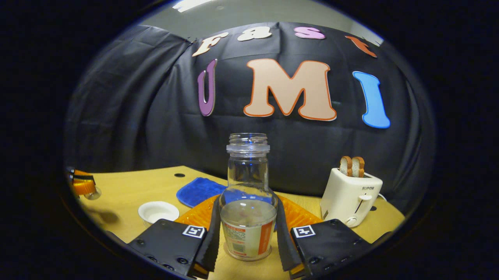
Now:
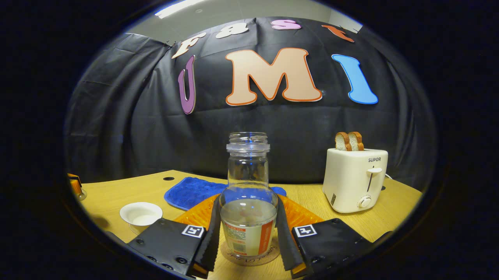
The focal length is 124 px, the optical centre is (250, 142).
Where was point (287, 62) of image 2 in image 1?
[308, 77]
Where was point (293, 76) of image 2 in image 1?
[311, 93]
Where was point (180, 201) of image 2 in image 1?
[191, 200]
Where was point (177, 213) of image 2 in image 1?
[187, 211]
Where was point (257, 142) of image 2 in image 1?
moved
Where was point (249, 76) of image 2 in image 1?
[269, 88]
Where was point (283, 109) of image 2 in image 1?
[297, 125]
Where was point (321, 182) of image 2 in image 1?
[320, 197]
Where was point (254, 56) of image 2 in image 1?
[276, 66]
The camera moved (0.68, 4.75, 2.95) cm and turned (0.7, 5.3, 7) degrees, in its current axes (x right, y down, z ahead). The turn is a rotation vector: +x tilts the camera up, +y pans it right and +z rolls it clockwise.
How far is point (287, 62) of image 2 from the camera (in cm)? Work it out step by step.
In image 1: (308, 77)
Lens distortion: too large to triangulate
Depth ~ 37.5 cm
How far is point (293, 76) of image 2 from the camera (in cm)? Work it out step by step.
In image 1: (311, 93)
Lens distortion: too large to triangulate
Depth ~ 37.6 cm
